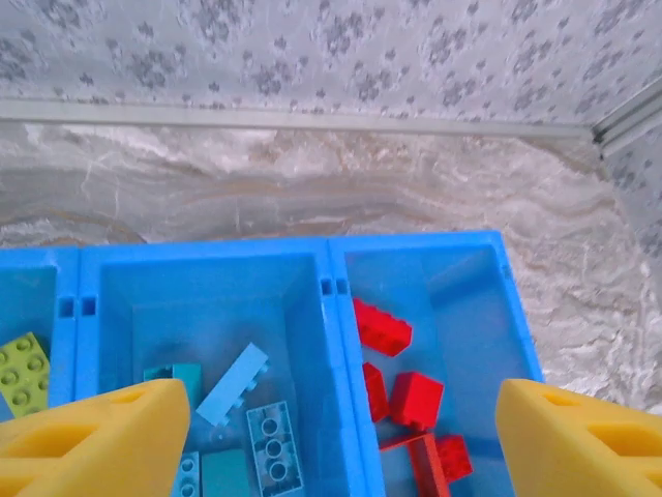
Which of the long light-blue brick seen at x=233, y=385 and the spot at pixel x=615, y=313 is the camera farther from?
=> The spot at pixel x=615, y=313 is farther.
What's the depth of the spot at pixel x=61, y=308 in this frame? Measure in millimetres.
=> 221 millimetres from the camera.
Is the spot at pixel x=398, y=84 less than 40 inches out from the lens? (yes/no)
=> Yes
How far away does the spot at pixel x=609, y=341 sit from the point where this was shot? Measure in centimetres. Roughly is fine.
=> Around 48 centimetres.
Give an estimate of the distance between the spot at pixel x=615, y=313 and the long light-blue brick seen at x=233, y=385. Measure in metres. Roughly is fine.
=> Roughly 0.46 metres.
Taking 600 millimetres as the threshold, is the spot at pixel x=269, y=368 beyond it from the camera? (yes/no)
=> No
